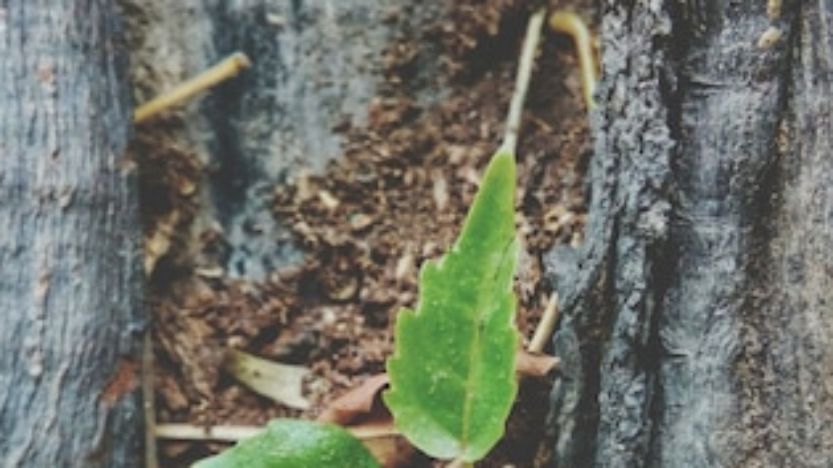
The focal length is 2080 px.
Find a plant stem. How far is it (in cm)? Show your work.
Position in the image: (522, 80)
Edge pixels: (506, 152), (538, 11)
Size in the image = √((538 − 506)² + (152 − 11)²) = 145 px
True size ≈ 2.5 cm
Depth = focal length × true size / size in the image = 2080 × 2.5 / 145 = 35.9 cm
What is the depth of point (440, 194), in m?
0.36
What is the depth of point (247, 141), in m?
0.38
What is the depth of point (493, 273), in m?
0.30
